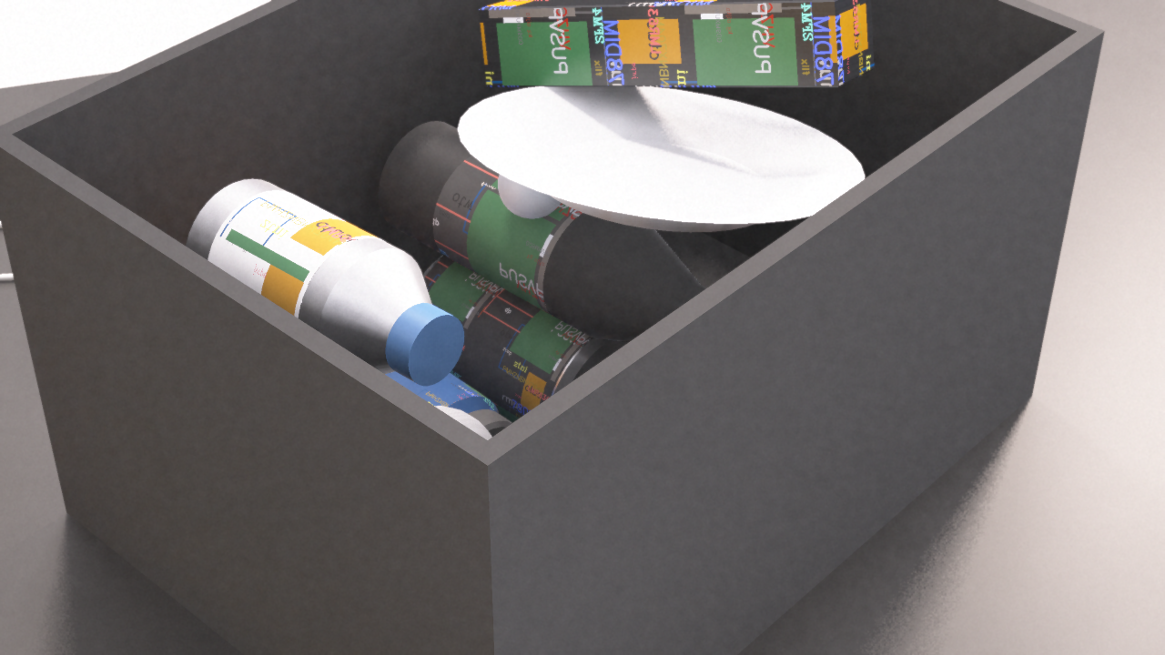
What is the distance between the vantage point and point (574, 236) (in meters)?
0.90

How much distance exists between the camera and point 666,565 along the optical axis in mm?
780

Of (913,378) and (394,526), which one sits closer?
(394,526)

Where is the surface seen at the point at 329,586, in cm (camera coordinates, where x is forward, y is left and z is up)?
(77.6, 10.2, -10.5)

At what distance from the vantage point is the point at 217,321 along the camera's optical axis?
2.413 feet

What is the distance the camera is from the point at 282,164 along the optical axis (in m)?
0.94

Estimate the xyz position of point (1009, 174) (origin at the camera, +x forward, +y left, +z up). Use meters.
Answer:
(0.868, -0.193, 0.069)

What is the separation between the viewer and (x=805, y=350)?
2.594ft

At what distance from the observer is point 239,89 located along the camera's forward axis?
2.934ft

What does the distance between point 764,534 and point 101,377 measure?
0.976ft

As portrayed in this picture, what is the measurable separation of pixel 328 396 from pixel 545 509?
3.56 inches

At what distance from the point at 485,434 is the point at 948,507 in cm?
25.6

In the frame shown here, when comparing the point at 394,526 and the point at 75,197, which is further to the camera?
the point at 75,197

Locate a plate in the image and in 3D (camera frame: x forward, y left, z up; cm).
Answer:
(659,156), at (90.1, -3.6, 8.1)

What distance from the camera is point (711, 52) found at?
881 millimetres

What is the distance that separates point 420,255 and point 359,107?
116mm

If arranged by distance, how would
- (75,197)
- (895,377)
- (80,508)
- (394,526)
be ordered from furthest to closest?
(80,508), (895,377), (75,197), (394,526)

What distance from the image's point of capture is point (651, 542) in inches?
29.98
